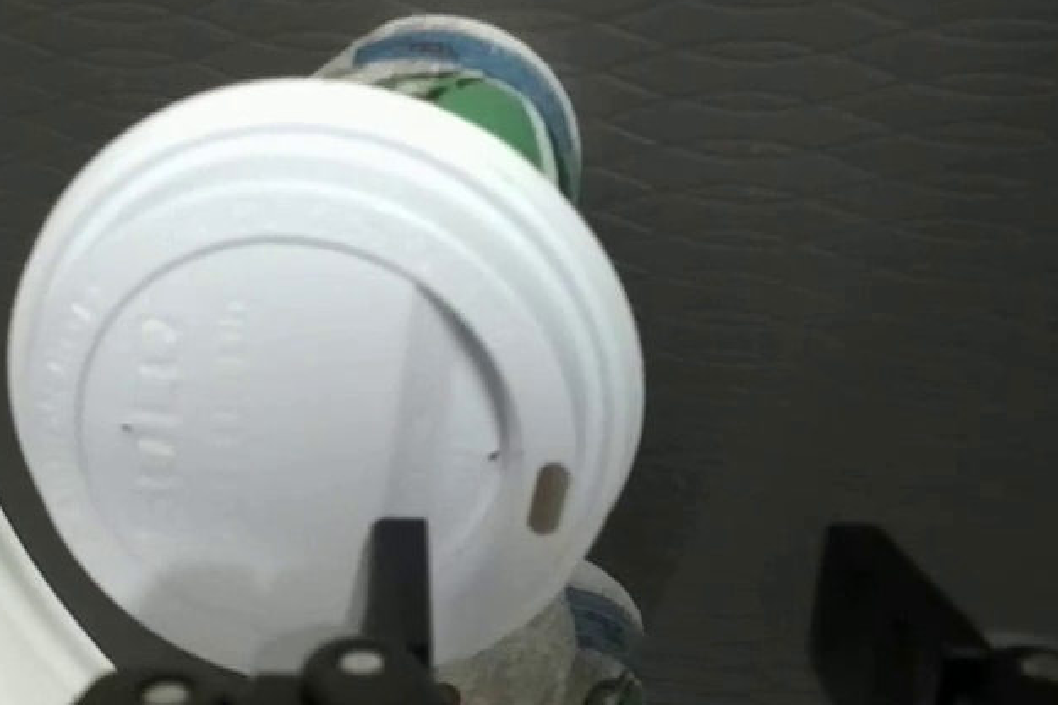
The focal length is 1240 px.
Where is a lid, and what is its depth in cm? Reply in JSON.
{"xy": [284, 394], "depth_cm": 16.2}
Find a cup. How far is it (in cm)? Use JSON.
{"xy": [470, 81], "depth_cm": 22.2}
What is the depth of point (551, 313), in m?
0.157
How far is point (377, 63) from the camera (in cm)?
22.7
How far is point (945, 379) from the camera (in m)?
0.276
